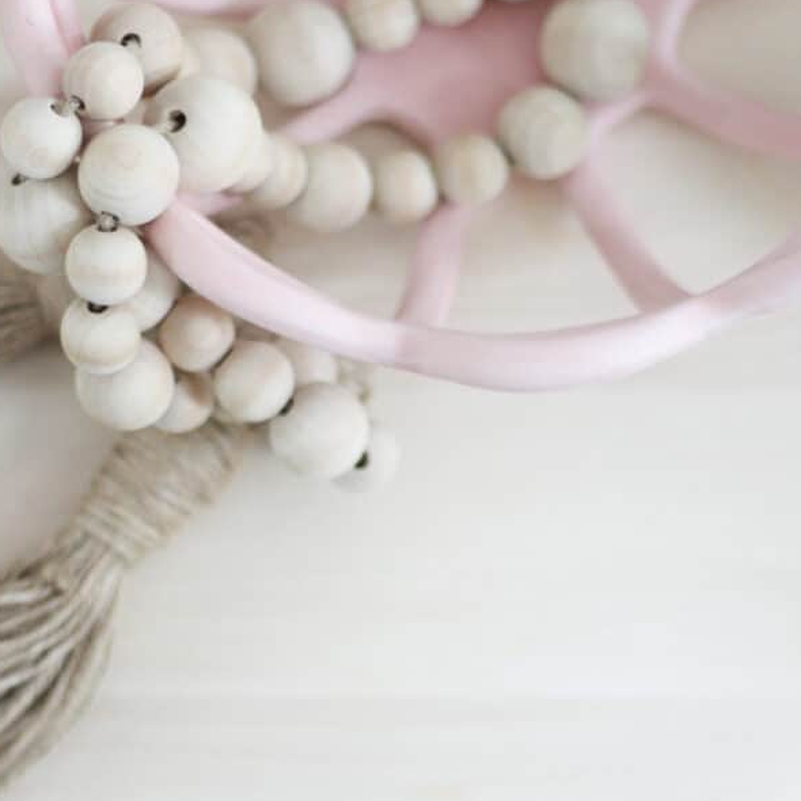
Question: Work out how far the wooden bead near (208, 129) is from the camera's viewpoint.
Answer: 49.6 cm

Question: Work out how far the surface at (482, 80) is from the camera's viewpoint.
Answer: 60.2 cm

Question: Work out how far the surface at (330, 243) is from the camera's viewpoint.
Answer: 59.7 cm

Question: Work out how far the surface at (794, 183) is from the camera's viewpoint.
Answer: 59.7 cm

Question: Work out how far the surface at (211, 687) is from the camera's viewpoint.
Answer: 57.5 cm

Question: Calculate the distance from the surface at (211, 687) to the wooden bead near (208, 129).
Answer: 14.8 cm

